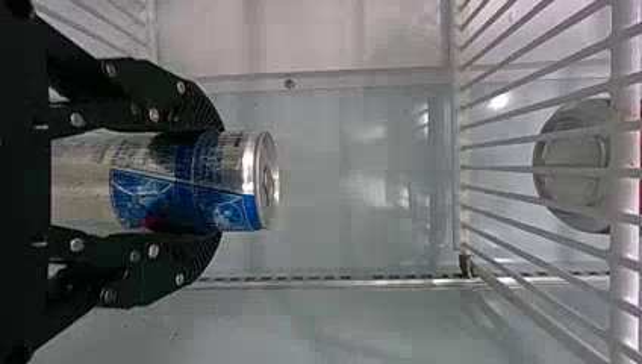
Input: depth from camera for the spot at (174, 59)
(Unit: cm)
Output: 30.5 centimetres
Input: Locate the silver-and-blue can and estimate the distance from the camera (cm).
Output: (205, 182), 14.4 centimetres
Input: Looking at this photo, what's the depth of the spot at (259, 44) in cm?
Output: 30.3 centimetres
